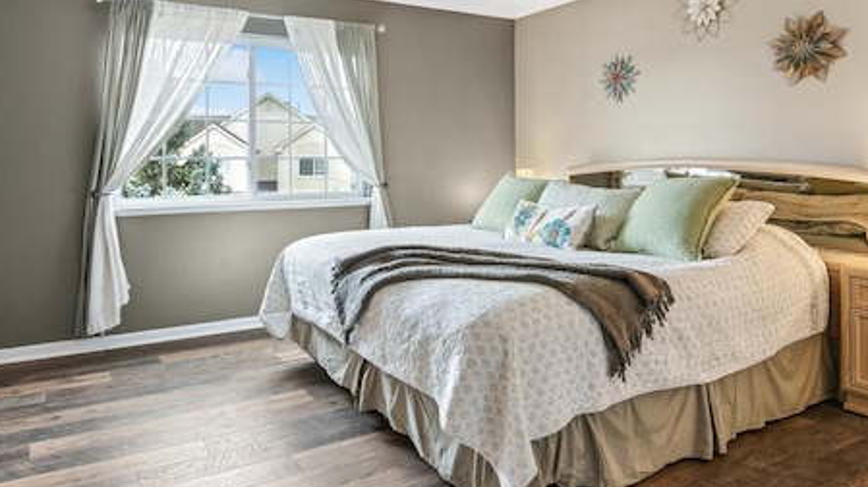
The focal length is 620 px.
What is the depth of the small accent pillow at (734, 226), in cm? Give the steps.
Edge pixels: (759, 200), (705, 259)
Physical size ≈ 38.8 cm
Apparent size = √((759 − 705)² + (259 − 200)²) = 80 px
Depth = focal length × physical size / apparent size = 620 × 38.8 / 80 = 300.7 cm
